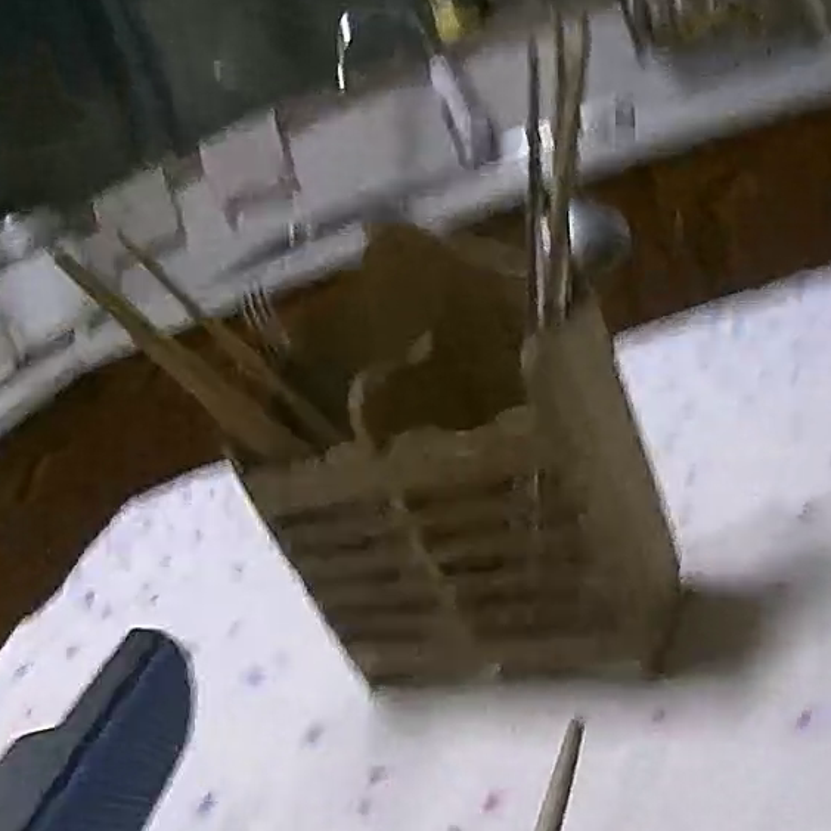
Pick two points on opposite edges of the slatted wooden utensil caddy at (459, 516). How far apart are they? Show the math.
True span ≈ 13.2 cm
Edge pixels: (410, 360), (510, 675)
Span in the image = √((510 - 410)² + (675 - 360)²) = 330 px
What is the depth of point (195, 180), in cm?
195.4
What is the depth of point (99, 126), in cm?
211.8
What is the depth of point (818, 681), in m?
0.294
